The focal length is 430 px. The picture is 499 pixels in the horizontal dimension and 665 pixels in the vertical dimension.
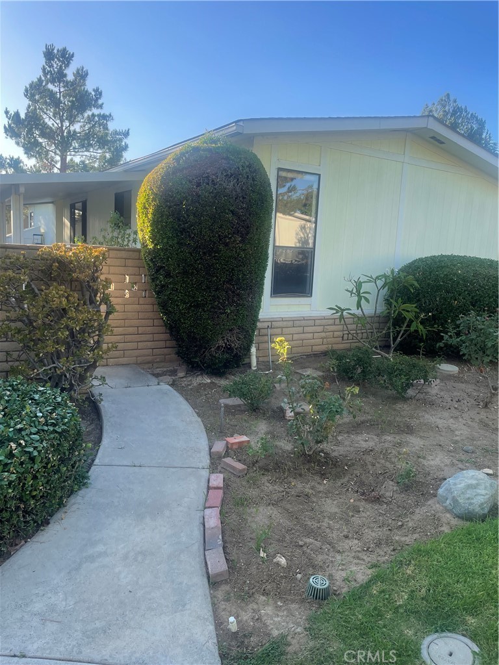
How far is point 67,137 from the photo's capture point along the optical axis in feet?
80.9

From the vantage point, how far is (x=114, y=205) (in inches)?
434

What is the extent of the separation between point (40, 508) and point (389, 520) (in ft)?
7.72

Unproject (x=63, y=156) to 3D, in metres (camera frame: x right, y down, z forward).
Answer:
(-10.83, -10.26, 25.31)

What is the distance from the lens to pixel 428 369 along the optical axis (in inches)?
221

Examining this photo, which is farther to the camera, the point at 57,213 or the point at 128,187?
the point at 57,213

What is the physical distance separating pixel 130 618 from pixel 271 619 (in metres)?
0.71

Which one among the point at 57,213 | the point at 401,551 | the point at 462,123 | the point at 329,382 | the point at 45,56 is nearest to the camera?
the point at 401,551

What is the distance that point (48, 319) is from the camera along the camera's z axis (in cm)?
432

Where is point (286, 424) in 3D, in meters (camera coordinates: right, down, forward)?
(0.40, 1.00, 4.72)

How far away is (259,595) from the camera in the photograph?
2.37m

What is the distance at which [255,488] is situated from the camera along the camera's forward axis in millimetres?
3434

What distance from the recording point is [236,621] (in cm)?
217

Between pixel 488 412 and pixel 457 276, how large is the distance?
118 inches

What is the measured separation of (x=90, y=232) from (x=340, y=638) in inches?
495

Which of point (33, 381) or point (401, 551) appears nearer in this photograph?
point (401, 551)

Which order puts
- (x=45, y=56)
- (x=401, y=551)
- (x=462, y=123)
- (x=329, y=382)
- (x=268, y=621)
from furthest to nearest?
(x=462, y=123)
(x=45, y=56)
(x=329, y=382)
(x=401, y=551)
(x=268, y=621)

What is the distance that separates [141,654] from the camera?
196cm

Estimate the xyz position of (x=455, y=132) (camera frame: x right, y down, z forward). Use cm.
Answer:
(387, -375, 812)

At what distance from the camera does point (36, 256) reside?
15.0 ft

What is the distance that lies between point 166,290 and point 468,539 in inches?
167

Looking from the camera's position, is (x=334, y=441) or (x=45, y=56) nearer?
(x=334, y=441)

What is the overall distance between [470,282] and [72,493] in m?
7.16
